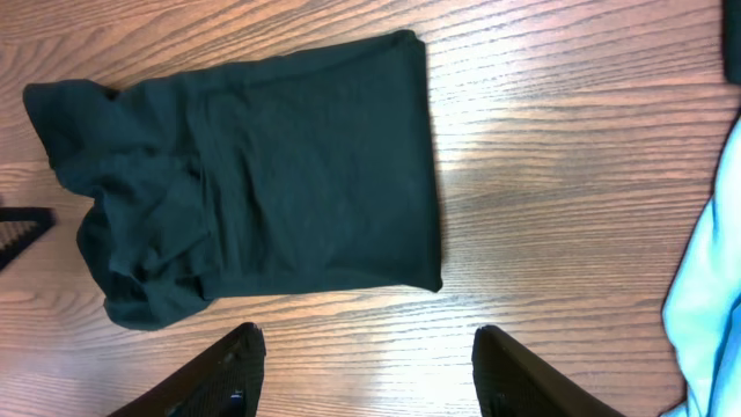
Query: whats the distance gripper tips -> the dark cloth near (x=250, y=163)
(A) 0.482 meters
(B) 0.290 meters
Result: (B)
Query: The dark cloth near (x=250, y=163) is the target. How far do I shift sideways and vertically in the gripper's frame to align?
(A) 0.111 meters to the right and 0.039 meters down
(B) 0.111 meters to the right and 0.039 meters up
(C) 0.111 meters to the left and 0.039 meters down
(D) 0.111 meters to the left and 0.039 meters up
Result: (C)
